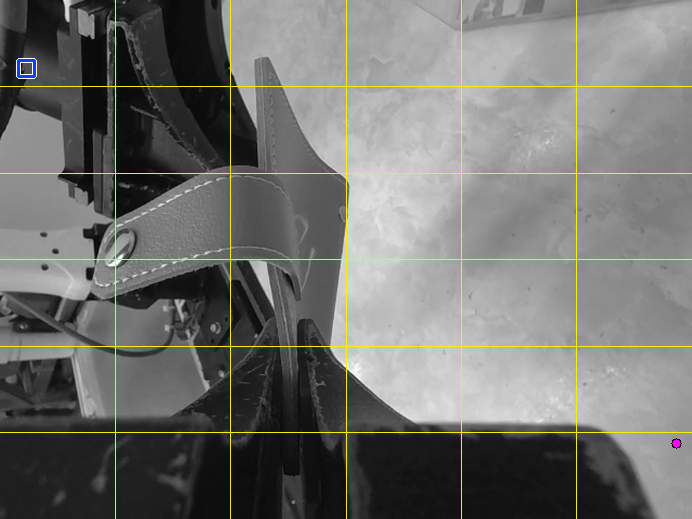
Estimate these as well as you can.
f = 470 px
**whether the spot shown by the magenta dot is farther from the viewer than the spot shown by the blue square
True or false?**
True

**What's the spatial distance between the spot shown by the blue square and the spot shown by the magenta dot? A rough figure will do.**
~14 inches

